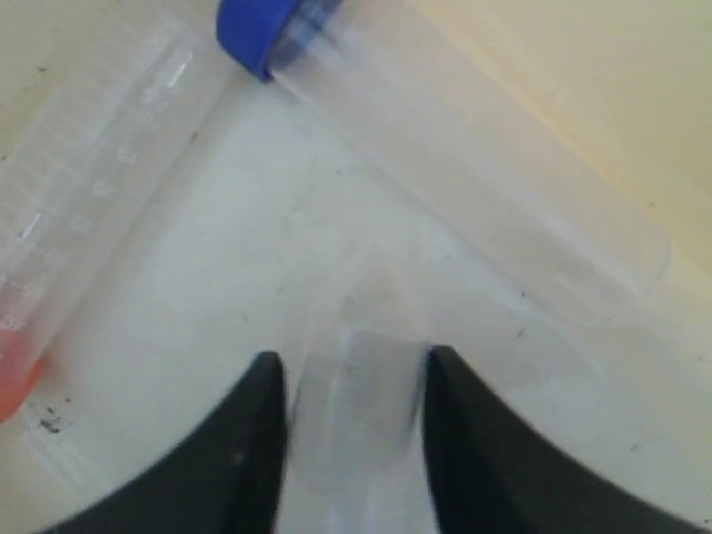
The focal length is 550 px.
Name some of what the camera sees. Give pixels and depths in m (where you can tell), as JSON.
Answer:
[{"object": "bare clear tube", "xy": [350, 446]}, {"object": "orange-capped clear plastic tube", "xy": [90, 167]}, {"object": "blue-capped tube", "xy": [467, 156], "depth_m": 0.130}]

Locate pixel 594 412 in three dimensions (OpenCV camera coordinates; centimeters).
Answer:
(5.9, 4.1, 13.6)

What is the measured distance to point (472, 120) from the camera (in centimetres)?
12.8

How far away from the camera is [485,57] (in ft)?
0.41

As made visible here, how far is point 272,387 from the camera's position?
104 mm

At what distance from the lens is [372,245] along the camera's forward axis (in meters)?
0.14

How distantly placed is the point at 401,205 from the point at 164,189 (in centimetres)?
5.9

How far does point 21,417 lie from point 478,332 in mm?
122

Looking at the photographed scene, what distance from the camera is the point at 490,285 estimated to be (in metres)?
0.14

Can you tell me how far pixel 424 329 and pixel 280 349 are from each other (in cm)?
3.7

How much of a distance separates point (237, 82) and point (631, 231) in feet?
0.33

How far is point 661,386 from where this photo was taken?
5.29 inches

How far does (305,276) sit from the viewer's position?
0.451ft

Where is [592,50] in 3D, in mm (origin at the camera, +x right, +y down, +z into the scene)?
(52, -43, 122)

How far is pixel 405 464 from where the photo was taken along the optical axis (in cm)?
14.0
